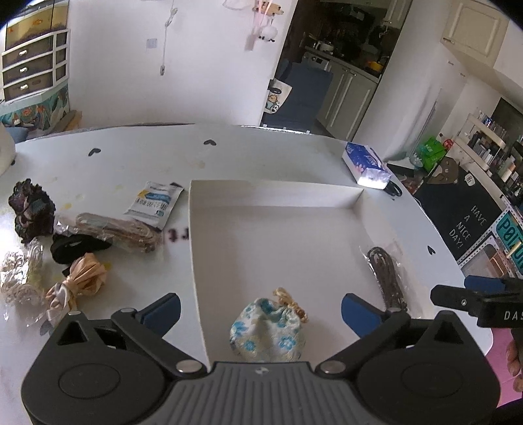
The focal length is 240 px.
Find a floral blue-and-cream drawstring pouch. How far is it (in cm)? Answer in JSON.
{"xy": [268, 327], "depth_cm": 22.5}
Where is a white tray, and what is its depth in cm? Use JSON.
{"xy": [271, 188], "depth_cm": 37.6}
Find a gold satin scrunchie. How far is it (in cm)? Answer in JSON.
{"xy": [82, 278], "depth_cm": 21.6}
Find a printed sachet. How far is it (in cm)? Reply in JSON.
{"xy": [155, 203], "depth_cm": 33.7}
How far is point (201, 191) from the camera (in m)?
0.343
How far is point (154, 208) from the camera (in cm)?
33.0
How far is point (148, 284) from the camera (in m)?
0.268
